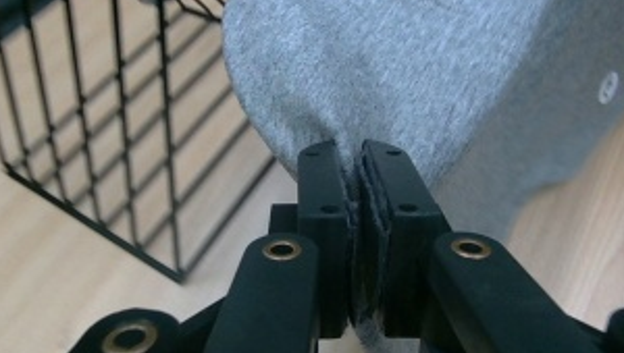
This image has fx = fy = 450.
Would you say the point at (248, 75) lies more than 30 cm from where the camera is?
No.
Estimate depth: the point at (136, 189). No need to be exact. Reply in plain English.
Somewhere near 29 cm.
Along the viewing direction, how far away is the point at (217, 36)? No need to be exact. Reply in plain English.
36 cm or so.
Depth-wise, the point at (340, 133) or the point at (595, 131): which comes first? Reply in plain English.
The point at (340, 133), by the look of it.
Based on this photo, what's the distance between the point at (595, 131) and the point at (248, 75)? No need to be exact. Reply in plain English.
Around 22 cm.
